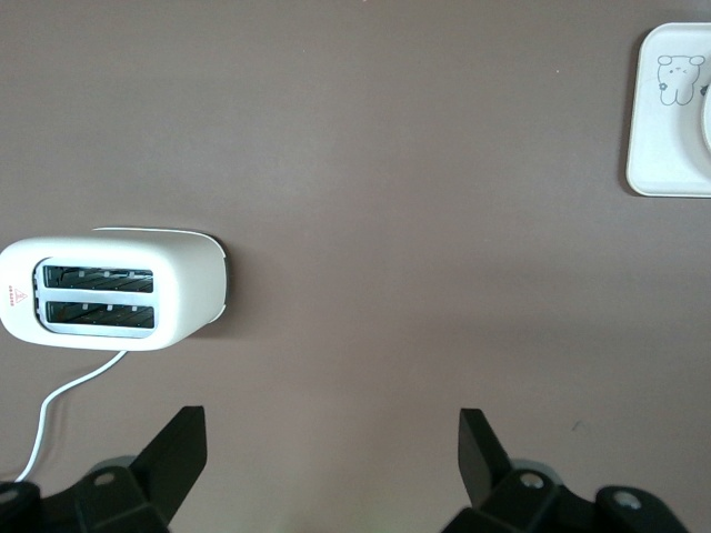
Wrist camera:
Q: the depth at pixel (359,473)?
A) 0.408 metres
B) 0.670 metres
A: B
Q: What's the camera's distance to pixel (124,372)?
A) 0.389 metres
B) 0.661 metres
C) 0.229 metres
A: B
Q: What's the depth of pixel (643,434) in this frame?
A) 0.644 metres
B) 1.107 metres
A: A
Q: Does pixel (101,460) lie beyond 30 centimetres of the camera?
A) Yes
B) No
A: A
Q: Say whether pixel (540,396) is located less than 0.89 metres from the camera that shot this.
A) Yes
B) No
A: A
